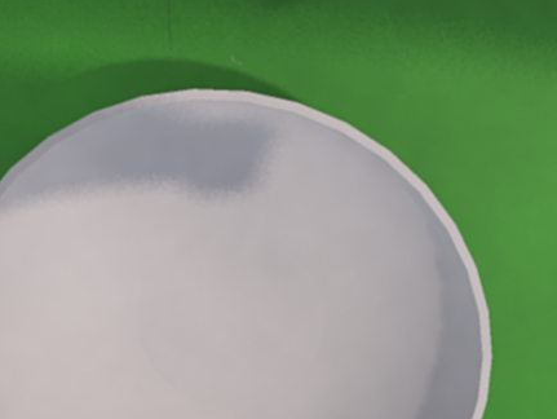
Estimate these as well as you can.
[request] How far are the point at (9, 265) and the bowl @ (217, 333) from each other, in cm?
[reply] 8.3cm
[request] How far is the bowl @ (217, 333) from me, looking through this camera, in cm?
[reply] 29.9cm
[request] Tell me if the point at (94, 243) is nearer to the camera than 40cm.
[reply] Yes
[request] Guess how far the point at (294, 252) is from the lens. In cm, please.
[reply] 29.0cm
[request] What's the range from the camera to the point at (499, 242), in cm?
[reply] 29.1cm
